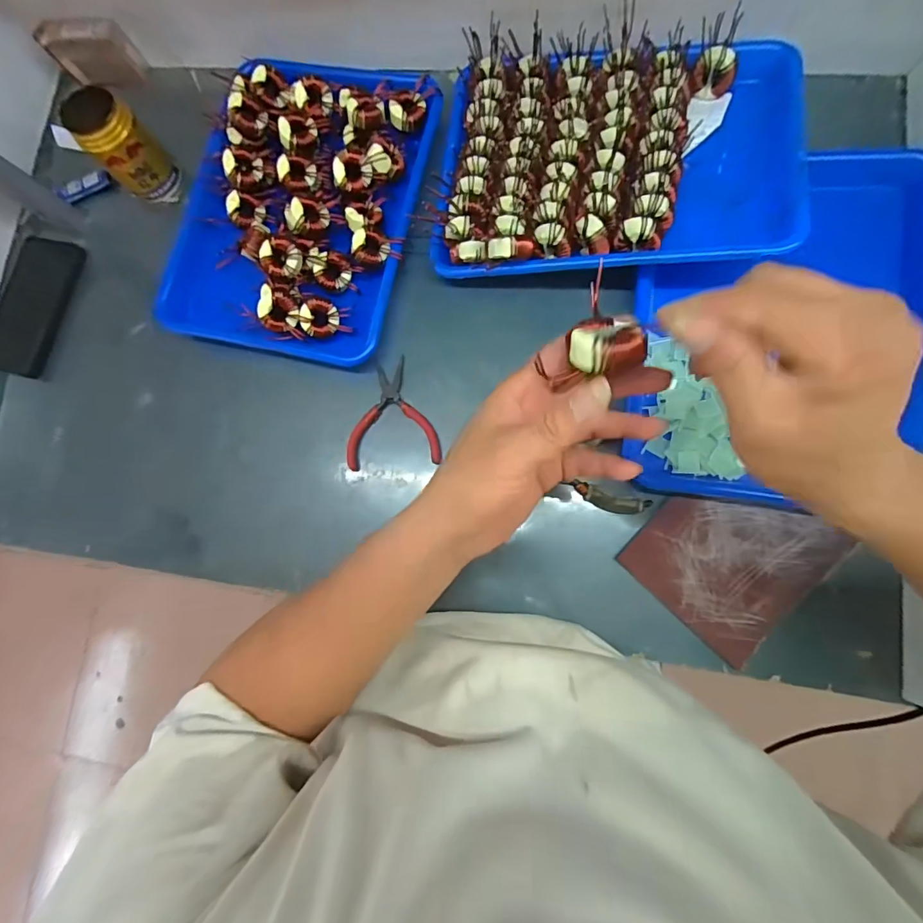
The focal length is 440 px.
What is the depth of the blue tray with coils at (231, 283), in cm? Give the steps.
Edges: (340, 67), (262, 351)
Physical size ≈ 31.0 cm
Size in pixels = √((340 − 262)² + (351 − 67)²) = 295 px
Depth = focal length × physical size ÷ size in pixels = 440 × 31.0 ÷ 295 = 46.2 cm
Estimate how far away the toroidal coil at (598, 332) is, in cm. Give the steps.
Edges: (602, 267), (535, 367)
Physical size ≈ 6.5 cm
Size in pixels = √((602 − 535)² + (367 − 267)²) = 120 px
Depth = focal length × physical size ÷ size in pixels = 440 × 6.5 ÷ 120 = 23.8 cm
